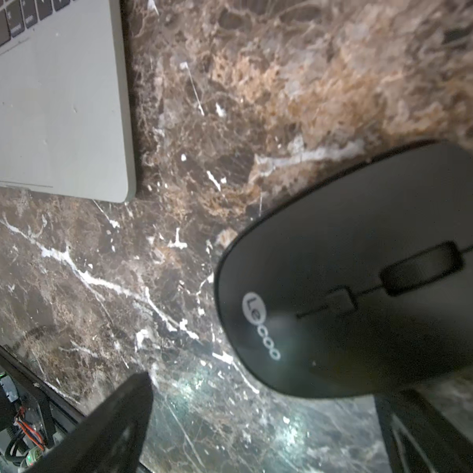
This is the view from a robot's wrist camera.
Input: What's the distance from the claw tips to the silver-grey laptop, in centimetres?
Output: 23 centimetres
Input: up or down, gripper frame, gripper line to the black wireless mouse, how far
(Unit: centimetres)
Output: up: 5 centimetres
Input: need to line the fingers up with the black wireless mouse, which way, left or right?
Output: right
Input: How far into the scene is the black wireless mouse, counting from the camera, in centimetres?
Output: 6 centimetres
